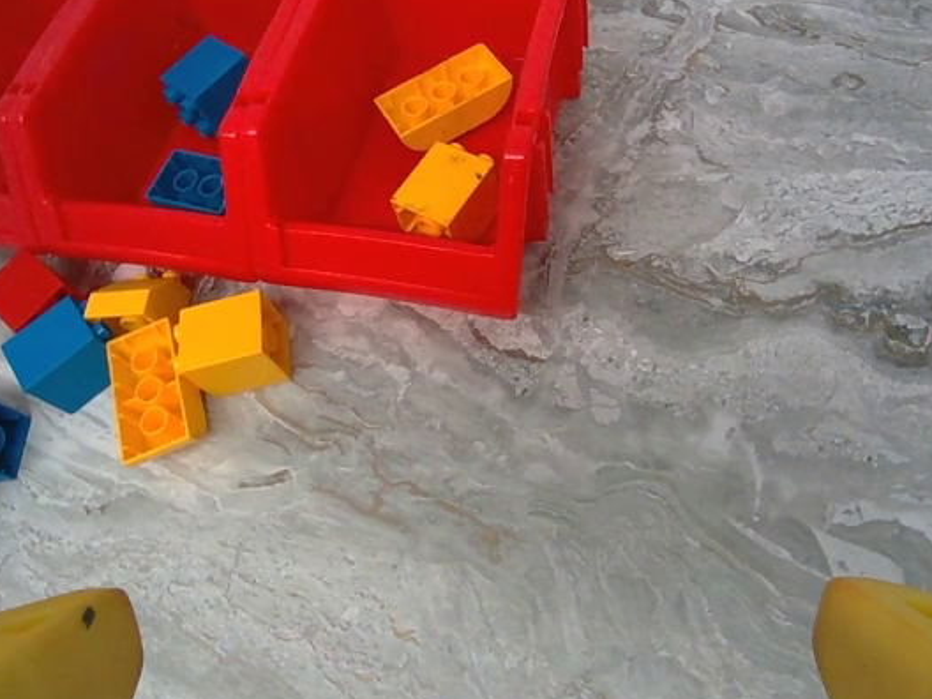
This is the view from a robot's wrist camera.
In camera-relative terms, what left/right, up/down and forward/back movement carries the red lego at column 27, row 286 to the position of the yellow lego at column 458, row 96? Right: 20.7 cm, up: 9.6 cm, forward: 1.2 cm.
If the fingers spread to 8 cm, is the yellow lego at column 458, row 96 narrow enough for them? Yes.
